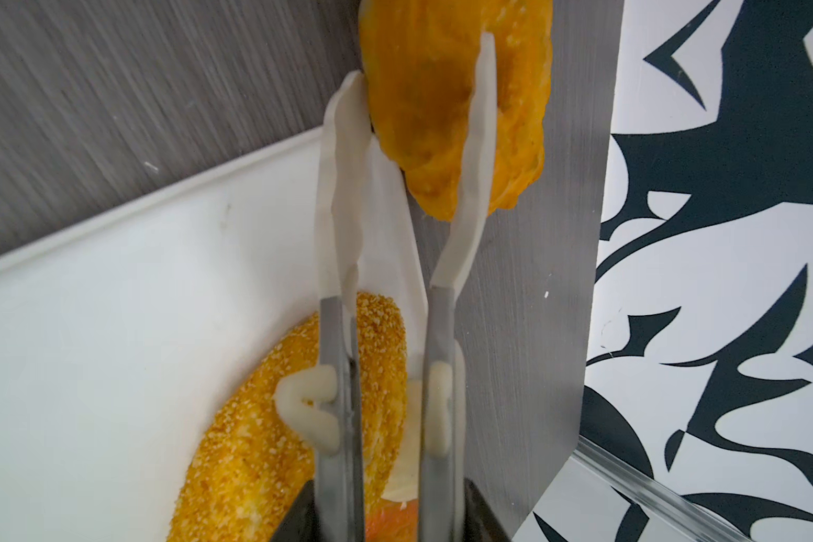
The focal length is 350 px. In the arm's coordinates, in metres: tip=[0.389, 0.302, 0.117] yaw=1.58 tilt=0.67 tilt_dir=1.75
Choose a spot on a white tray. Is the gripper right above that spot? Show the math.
White tray: pixel (82, 350)
Going straight down, the gripper lands at: (276, 369)
Offset right in the picture ~ -0.059 m
Offset up in the picture ~ 0.020 m
Picture right, in the arm's axes = (cos(yaw), sin(yaw)) = (cos(1.58), sin(1.58)) = (-0.009, 1.000)
Picture up, in the arm's axes = (-sin(yaw), cos(yaw)) = (-1.000, -0.009)
Move = offset right * picture right + offset up * picture up = -0.059 * (-0.009, 1.000) + 0.020 * (-1.000, -0.009) = (-0.019, -0.059) m
New position = tip + move = (0.389, 0.302) + (-0.019, -0.059) = (0.370, 0.243) m
Length of the move = sqrt((-0.019)**2 + (-0.059)**2) = 0.062 m
Lined up (within 0.02 m)? 0.062 >= 0.02, so no
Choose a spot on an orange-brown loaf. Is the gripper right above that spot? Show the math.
Orange-brown loaf: pixel (424, 18)
Going straight down, the gripper lands at: (276, 369)
Offset right in the picture ~ 0.052 m
Offset up in the picture ~ 0.120 m
Picture right, in the arm's axes = (cos(yaw), sin(yaw)) = (cos(1.58), sin(1.58)) = (-0.009, 1.000)
Picture up, in the arm's axes = (-sin(yaw), cos(yaw)) = (-1.000, -0.009)
Move = offset right * picture right + offset up * picture up = 0.052 * (-0.009, 1.000) + 0.120 * (-1.000, -0.009) = (-0.120, 0.051) m
New position = tip + move = (0.389, 0.302) + (-0.120, 0.051) = (0.269, 0.353) m
Length of the move = sqrt((-0.120)**2 + 0.051**2) = 0.130 m
Lined up (within 0.02 m)? 0.130 >= 0.02, so no
